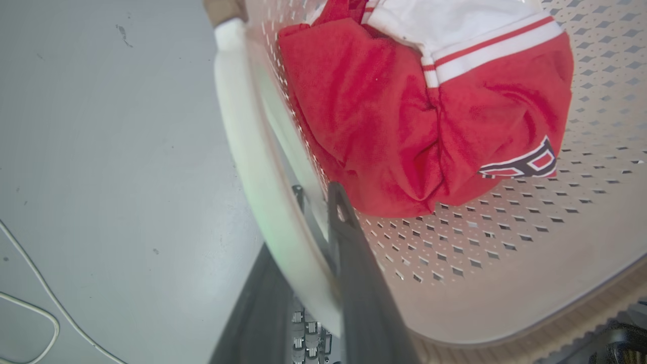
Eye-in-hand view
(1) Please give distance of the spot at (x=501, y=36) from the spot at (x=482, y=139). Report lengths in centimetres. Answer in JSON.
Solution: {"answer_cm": 8.0}
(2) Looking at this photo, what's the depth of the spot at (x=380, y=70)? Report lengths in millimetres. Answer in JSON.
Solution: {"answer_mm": 201}
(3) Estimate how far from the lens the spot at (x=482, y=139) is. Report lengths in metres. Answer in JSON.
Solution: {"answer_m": 0.185}
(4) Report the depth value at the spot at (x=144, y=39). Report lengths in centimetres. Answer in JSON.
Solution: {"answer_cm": 43.8}
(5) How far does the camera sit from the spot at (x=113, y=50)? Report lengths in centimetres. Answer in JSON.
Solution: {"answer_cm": 43.5}
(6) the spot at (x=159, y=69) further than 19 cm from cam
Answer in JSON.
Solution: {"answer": true}
